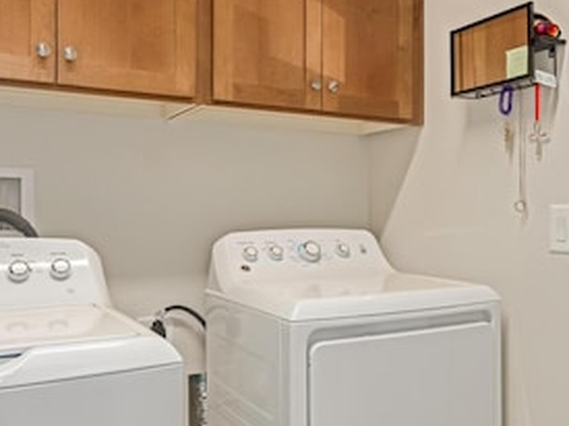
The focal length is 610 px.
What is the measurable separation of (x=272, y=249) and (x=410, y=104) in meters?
0.73

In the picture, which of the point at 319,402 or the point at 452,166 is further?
the point at 452,166

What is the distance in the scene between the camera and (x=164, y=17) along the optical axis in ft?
5.78

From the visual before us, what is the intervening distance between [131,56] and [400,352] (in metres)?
1.09

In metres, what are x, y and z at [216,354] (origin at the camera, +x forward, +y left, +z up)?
(1.97, 0.21, -0.45)

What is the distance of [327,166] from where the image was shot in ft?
8.02

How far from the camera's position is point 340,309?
152cm

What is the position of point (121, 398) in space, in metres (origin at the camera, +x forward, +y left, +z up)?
(1.13, 0.29, -0.33)

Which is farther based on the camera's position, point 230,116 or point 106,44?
point 230,116

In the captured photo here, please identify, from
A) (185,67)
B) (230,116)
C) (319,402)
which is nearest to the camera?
(319,402)

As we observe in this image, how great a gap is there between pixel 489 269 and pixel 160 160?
45.8 inches

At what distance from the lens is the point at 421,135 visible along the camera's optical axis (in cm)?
221

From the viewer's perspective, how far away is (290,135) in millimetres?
2368

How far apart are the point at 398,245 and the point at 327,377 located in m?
0.93

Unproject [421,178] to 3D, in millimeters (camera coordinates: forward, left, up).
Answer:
(2194, -508, 125)

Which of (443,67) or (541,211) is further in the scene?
(443,67)

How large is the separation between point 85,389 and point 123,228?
40.6 inches

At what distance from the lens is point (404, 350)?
62.7 inches

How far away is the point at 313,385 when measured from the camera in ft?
4.86

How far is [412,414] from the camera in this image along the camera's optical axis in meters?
1.60

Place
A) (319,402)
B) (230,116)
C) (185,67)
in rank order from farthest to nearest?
(230,116) → (185,67) → (319,402)

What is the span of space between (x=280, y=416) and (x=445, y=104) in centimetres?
120

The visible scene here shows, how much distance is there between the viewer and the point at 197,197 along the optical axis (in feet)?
7.22
